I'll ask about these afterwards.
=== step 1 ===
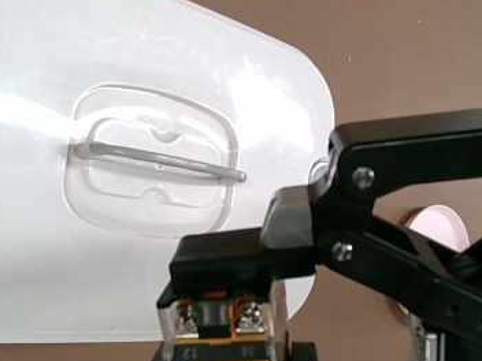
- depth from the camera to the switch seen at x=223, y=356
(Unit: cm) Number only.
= 12.2
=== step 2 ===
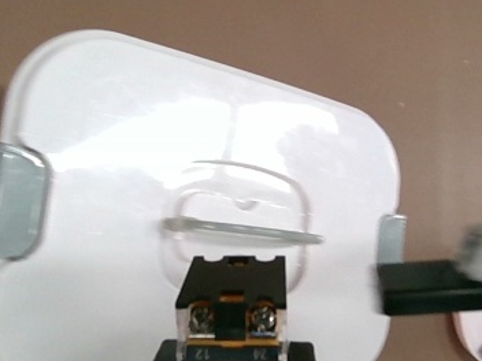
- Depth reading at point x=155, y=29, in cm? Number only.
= 52.5
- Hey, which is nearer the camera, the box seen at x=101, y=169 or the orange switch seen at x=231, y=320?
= orange switch
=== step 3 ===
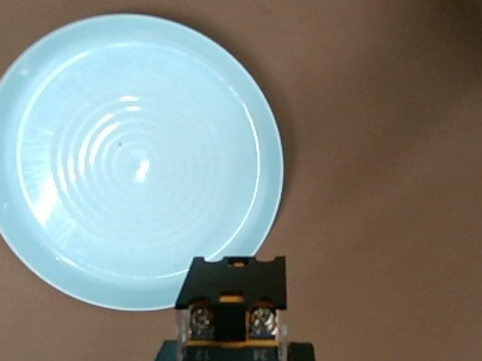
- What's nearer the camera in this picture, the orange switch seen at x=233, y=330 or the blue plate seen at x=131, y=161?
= orange switch
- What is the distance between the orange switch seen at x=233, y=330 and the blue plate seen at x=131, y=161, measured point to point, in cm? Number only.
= 23.3
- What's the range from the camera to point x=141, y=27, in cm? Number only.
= 31.9
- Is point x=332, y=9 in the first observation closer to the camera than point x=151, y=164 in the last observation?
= No.
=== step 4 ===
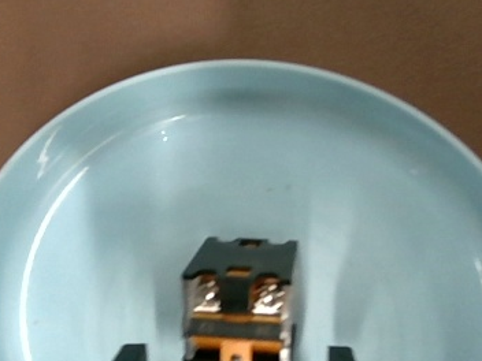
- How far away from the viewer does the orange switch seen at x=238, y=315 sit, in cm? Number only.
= 13.5
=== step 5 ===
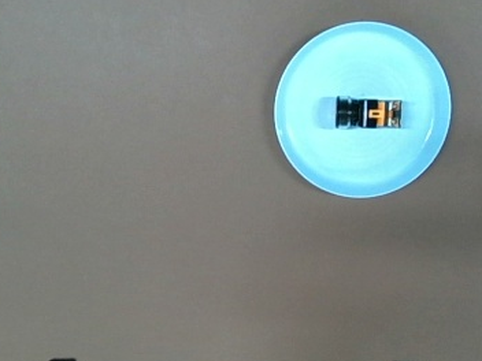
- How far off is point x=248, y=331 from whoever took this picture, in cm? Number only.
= 63.9
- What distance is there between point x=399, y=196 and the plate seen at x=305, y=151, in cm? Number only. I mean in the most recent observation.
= 11.9
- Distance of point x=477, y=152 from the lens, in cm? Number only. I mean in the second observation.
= 78.5
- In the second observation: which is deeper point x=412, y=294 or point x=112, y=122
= point x=112, y=122
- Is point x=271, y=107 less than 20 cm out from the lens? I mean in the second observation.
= No.
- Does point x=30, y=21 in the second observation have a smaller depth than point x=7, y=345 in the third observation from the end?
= No.
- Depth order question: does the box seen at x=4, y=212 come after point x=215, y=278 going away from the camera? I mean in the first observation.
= Yes.
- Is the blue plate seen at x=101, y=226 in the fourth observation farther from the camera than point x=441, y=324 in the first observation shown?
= Yes.
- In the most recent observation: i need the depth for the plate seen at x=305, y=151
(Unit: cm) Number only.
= 58.3
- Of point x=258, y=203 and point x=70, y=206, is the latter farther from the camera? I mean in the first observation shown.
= No.
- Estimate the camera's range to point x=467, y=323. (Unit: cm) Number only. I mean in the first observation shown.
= 12.1
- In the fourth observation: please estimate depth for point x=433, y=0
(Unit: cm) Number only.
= 15.1
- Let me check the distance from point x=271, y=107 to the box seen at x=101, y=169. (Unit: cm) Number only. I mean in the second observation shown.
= 14.0
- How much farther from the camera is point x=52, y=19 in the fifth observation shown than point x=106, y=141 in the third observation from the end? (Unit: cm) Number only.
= 24.6
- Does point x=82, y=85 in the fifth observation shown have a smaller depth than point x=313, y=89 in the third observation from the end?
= No.
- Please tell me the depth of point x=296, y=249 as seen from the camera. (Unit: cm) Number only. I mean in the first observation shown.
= 12.3
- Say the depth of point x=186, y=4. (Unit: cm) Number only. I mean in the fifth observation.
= 57.0
